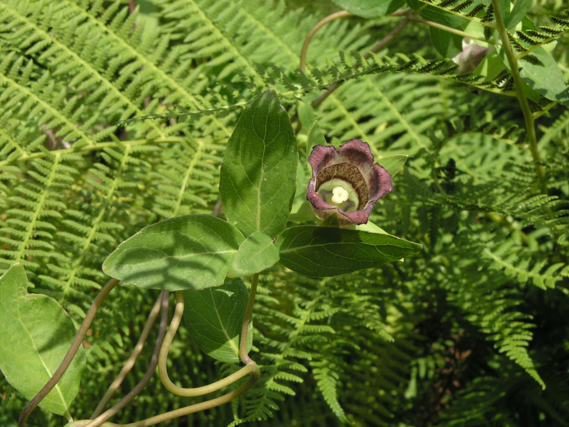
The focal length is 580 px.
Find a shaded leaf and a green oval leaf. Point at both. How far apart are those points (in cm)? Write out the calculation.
Shaded leaf: at (338, 249), depth ≈ 20.3 cm
Green oval leaf: at (260, 168), depth ≈ 20.7 cm
Difference across the image ≈ 4.0 cm
Depth difference = 20.7 - 20.3 = 0.4 cm
Total distance = sqrt(difference across the image^2 + depth difference^2) = sqrt(4.0^2 + 0.4^2) = 4.0 cm
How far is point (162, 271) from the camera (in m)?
0.195
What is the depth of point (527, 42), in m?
0.256
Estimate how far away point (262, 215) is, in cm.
21.0
